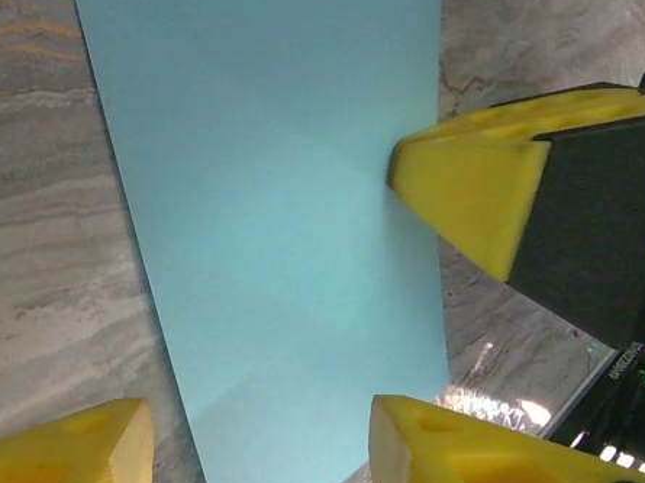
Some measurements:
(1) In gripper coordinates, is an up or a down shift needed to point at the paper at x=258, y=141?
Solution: Up.
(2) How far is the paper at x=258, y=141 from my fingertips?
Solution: 61 millimetres.
